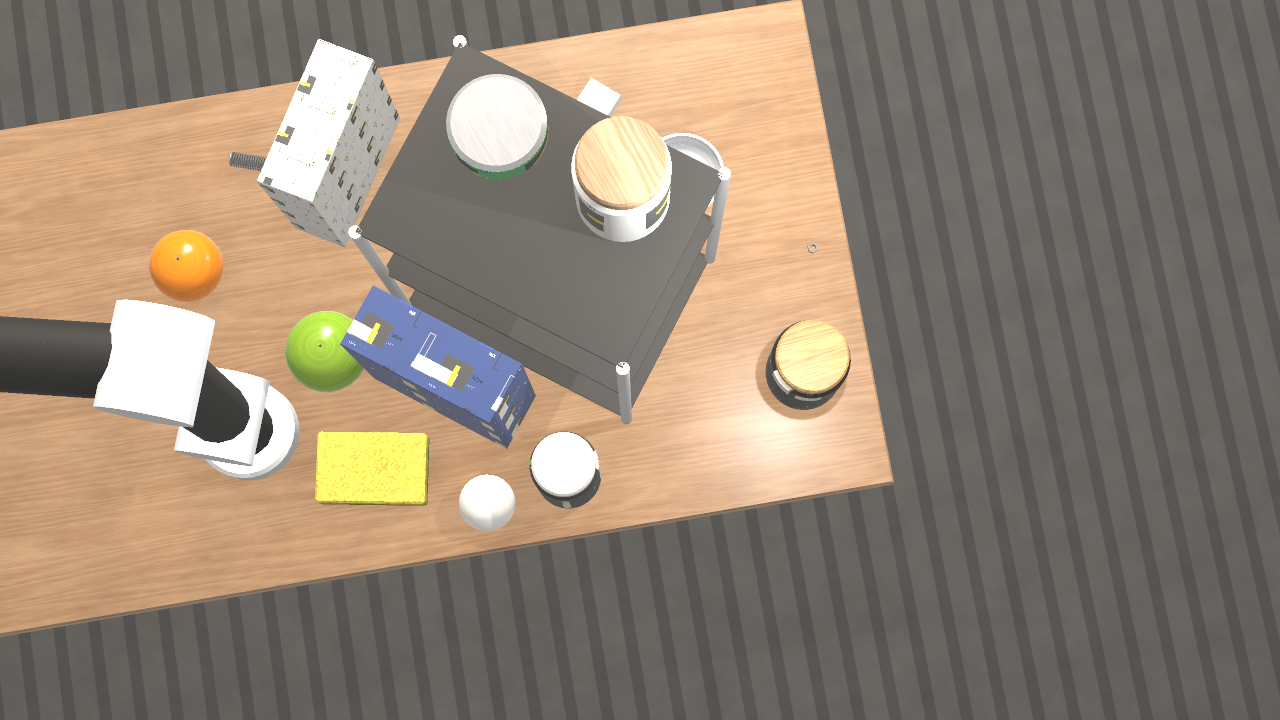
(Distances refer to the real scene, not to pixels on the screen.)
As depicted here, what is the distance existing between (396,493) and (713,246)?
1.327 ft

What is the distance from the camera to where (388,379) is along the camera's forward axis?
184.1 cm

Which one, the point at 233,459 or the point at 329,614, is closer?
the point at 233,459

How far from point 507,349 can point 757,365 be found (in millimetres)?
259

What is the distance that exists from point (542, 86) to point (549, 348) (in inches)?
10.47

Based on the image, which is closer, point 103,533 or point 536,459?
point 536,459

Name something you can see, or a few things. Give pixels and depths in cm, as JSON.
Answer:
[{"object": "jar", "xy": [807, 364], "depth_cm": 182.4}]

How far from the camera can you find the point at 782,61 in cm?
199.1

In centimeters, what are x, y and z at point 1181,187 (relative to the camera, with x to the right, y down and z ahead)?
(75.9, -24.2, 263.2)

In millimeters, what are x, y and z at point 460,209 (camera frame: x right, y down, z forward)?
(-153, -129, 1604)

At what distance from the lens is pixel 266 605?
8.355 feet

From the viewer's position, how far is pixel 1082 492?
8.425 ft

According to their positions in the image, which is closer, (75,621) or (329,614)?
(75,621)

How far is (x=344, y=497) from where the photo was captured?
6.212 ft

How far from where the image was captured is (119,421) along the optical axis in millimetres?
1934

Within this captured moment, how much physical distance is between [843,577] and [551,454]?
86.2 centimetres

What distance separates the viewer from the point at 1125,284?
8.569 ft

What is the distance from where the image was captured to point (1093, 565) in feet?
8.376
